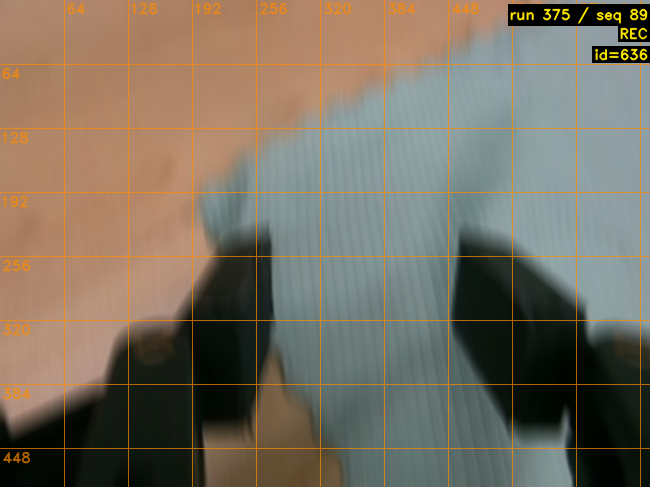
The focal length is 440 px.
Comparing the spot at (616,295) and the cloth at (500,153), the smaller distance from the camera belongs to the spot at (616,295).
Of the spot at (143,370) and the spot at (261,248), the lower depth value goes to the spot at (143,370).
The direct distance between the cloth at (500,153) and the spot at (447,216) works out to 34 millimeters.
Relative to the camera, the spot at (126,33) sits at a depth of 168 millimeters.
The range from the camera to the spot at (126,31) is 168 millimeters.
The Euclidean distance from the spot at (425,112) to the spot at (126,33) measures 118 millimeters.
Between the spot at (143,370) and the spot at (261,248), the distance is 38 millimeters.
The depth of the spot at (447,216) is 137 millimeters.
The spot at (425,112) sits 157 millimeters from the camera.
